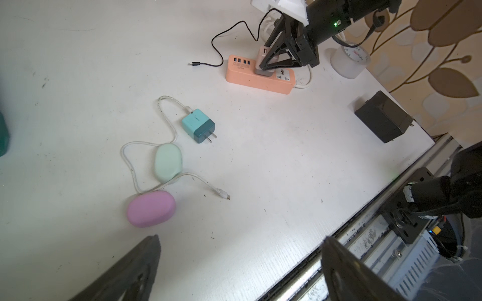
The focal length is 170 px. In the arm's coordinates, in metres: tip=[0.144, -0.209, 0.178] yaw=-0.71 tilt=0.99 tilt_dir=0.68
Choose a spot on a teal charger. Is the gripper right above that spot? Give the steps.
Teal charger: at (198, 124)
Spot straight below the gripper: (209, 246)
Error right in the picture ~ -0.036 m
Error up in the picture ~ 0.171 m
Picture right, in the arm's axes = (cos(yaw), sin(yaw)) = (cos(-0.71), sin(-0.71)) = (0.758, -0.652)
Picture up, in the arm's axes = (-sin(yaw), cos(yaw)) = (0.652, 0.758)
Move = error right * picture right + error up * picture up = -0.036 * (0.758, -0.652) + 0.171 * (0.652, 0.758) = (0.084, 0.153) m
Target = tip + move = (0.144, -0.209) + (0.084, 0.153) = (0.228, -0.056) m
Length of the move = sqrt(0.084**2 + 0.153**2) = 0.175 m
Lined up (within 0.02 m)? 0.175 >= 0.02, so no
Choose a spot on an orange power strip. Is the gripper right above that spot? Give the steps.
Orange power strip: at (280, 83)
Spot straight below the gripper: (209, 246)
Error right in the picture ~ 0.127 m
Error up in the picture ~ 0.300 m
Picture right, in the arm's axes = (cos(yaw), sin(yaw)) = (cos(-0.71), sin(-0.71)) = (0.758, -0.652)
Picture up, in the arm's axes = (-sin(yaw), cos(yaw)) = (0.652, 0.758)
Move = error right * picture right + error up * picture up = 0.127 * (0.758, -0.652) + 0.300 * (0.652, 0.758) = (0.292, 0.145) m
Target = tip + move = (0.144, -0.209) + (0.292, 0.145) = (0.436, -0.064) m
Length of the move = sqrt(0.292**2 + 0.145**2) = 0.326 m
Lined up (within 0.02 m)? 0.326 >= 0.02, so no
